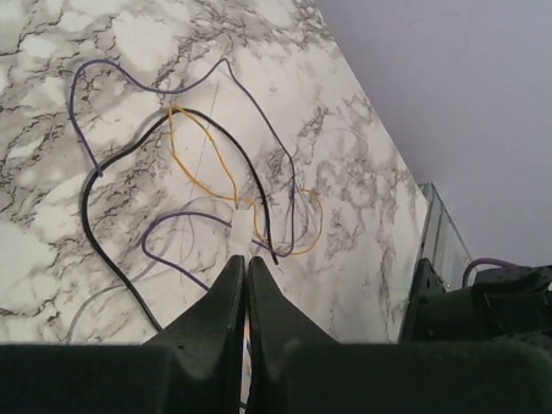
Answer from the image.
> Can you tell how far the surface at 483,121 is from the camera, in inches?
28.6 inches
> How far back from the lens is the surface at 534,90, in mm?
684 millimeters
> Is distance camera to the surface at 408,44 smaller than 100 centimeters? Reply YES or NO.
YES
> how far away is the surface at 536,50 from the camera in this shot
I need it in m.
0.661 meters
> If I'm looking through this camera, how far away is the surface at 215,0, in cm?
42.9 centimeters
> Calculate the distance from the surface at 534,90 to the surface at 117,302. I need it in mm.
664 millimeters
